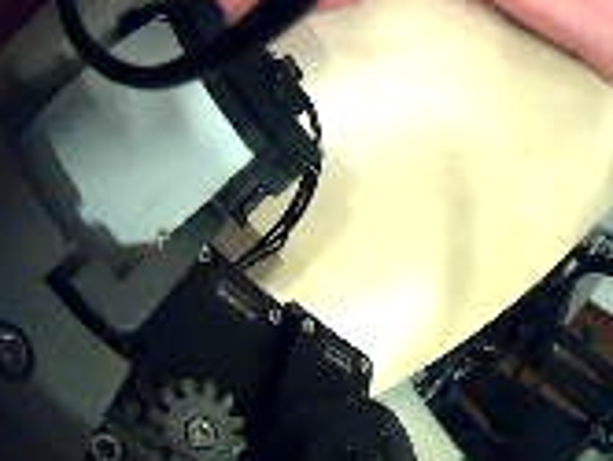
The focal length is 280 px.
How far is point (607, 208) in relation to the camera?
0.210m

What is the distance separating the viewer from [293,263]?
12.1 centimetres

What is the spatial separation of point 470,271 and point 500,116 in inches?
3.94

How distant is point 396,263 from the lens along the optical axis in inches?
5.40

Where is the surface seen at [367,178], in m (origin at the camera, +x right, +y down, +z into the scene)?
(0.024, -0.020, 0.108)

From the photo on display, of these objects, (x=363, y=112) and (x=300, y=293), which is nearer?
(x=363, y=112)

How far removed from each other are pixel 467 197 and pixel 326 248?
0.076 meters

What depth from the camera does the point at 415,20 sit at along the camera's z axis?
0.252 feet

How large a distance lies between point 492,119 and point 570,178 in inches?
4.85

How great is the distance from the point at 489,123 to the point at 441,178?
38 millimetres

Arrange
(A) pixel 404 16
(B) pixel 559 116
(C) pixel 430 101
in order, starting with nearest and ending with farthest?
1. (A) pixel 404 16
2. (C) pixel 430 101
3. (B) pixel 559 116

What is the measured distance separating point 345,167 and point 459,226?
0.079 metres

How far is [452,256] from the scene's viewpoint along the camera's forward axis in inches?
5.82

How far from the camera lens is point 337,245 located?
0.121m

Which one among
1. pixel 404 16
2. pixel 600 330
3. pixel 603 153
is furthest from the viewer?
pixel 600 330

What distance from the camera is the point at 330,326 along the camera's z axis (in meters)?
0.148

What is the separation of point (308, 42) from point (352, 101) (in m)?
0.026

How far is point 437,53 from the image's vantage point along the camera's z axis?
85 millimetres

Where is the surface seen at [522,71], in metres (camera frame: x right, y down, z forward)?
(0.107, -0.076, 0.096)

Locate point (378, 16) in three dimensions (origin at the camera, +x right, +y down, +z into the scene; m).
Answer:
(0.022, -0.072, 0.075)

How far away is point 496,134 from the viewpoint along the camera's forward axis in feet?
0.369

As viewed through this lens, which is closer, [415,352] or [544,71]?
[544,71]
